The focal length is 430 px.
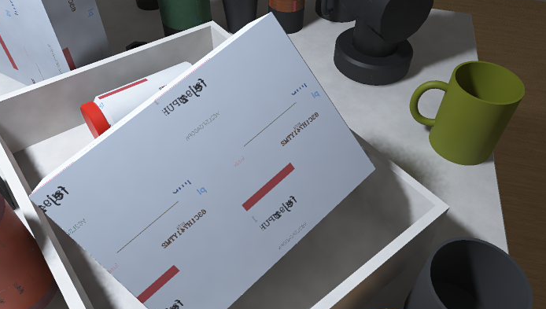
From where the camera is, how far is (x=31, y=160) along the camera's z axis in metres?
0.517

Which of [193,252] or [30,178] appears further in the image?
[30,178]

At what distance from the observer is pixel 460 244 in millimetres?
358

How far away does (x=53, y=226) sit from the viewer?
45.5 centimetres

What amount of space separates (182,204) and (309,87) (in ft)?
0.435

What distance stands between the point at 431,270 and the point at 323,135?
6.41 inches

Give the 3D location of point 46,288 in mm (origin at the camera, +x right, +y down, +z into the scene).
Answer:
(-201, 119, 394)

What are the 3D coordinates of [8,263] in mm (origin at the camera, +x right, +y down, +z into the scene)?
(-204, 84, 344)

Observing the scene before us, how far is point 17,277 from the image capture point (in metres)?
0.358

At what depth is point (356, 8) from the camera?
575 mm

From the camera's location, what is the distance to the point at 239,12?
0.673 m

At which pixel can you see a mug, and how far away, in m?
(467, 115), 0.468 m

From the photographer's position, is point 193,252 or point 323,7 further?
point 323,7

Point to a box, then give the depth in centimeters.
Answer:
(209,178), 32.1 centimeters

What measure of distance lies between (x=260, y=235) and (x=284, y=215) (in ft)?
0.080

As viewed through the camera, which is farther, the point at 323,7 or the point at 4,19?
the point at 323,7

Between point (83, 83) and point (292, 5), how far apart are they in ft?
1.101

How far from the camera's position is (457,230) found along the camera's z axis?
454 mm

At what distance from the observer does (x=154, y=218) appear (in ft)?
1.021
